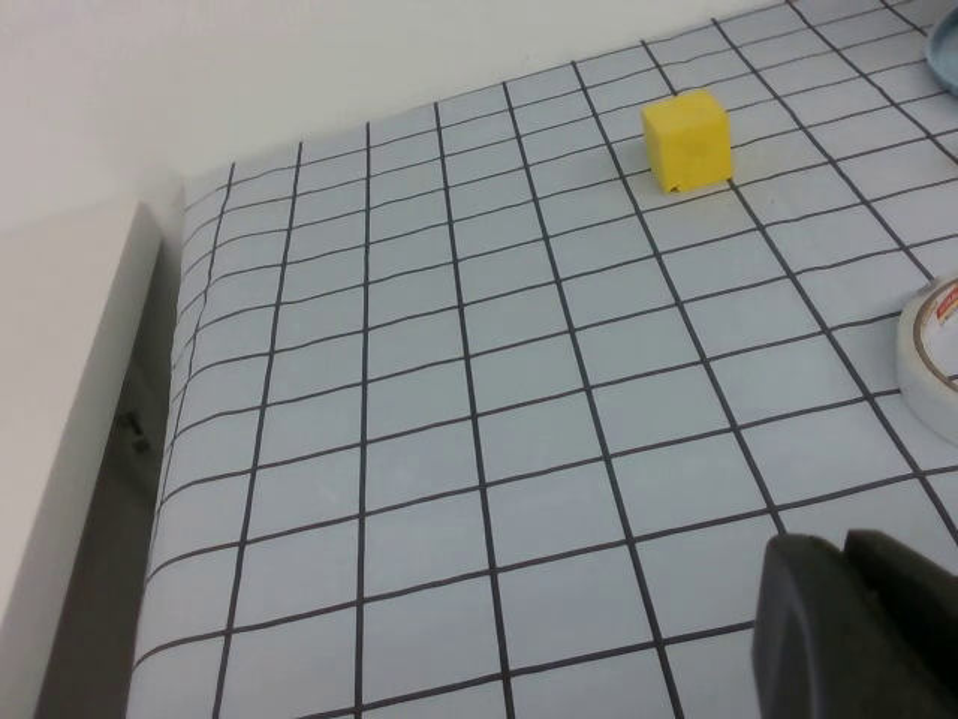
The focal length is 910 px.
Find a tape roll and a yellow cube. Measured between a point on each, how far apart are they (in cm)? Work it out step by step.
Tape roll: at (936, 352), depth ≈ 33.9 cm
Yellow cube: at (687, 143), depth ≈ 44.8 cm
Offset across the image ≈ 12.4 cm
Depth offset = 44.8 − 33.9 = 10.9 cm
Distance = √(offset across the image² + depth offset²) = √(12.4² + 10.9²) = 16.5 cm
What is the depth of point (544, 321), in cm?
41.1
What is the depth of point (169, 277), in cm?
65.5
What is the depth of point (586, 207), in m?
0.476
